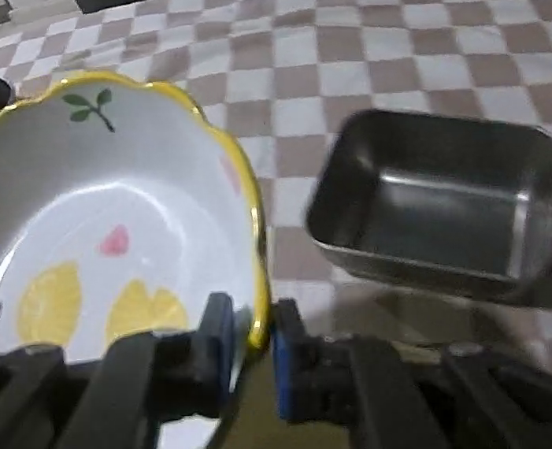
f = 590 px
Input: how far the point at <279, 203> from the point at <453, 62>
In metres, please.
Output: It comes to 0.177 metres.
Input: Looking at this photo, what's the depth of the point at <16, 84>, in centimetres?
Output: Estimated at 56.3 centimetres.
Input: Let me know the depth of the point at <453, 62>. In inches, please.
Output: I'd say 16.8 inches.
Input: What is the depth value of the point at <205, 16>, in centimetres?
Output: It's about 54.6 centimetres away.
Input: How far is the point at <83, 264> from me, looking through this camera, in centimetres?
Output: Maybe 18.3 centimetres.
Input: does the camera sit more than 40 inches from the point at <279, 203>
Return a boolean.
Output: false
